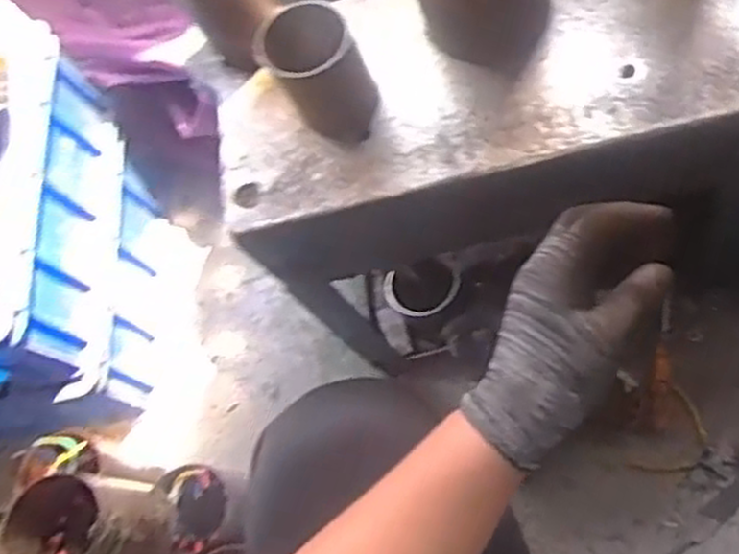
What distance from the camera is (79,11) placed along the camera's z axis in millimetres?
1138

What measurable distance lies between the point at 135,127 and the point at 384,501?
2.598ft

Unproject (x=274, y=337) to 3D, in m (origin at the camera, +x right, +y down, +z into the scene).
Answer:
(-0.111, 0.075, 1.091)

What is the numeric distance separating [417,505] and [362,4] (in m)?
0.43

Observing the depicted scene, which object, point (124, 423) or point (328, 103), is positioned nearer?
point (328, 103)

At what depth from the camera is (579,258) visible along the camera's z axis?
1.413 ft

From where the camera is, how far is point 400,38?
696mm

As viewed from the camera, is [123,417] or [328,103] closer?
[328,103]

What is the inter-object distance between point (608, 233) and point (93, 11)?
95.5cm

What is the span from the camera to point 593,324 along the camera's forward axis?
0.40 meters

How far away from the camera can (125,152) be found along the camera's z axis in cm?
110.5

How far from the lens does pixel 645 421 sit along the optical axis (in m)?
0.86

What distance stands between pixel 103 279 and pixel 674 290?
69.5 centimetres

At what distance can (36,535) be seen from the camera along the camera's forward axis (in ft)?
2.77

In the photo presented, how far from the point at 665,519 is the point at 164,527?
534 millimetres

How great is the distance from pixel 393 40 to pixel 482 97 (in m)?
0.12

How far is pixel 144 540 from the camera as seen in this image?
0.85 metres

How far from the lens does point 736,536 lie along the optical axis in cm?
83.0

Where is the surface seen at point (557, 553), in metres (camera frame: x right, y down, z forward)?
(0.222, 0.316, 0.887)

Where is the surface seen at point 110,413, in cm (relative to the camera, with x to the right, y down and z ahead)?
(-28.5, 15.3, 103.8)
